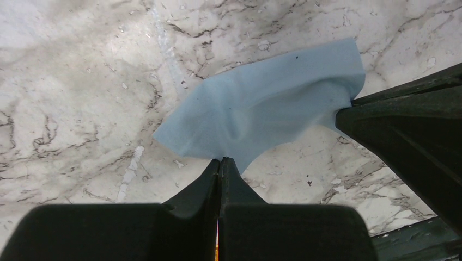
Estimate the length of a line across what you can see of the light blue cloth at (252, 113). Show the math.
Real span ≈ 12.1 cm
Edge pixels: (170, 148), (362, 67)
Span in pixels = √((362 − 170)² + (148 − 67)²) = 208 px
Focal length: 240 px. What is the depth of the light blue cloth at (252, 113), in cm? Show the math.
Distance = focal length × real span ÷ span in pixels = 240 × 12.1 ÷ 208 = 14.0 cm
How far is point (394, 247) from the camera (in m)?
0.253
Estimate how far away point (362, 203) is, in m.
0.224
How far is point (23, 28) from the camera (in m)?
0.143
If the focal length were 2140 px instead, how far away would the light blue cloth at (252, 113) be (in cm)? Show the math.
Distance = focal length × real span ÷ span in pixels = 2140 × 12.1 ÷ 208 = 124.5 cm
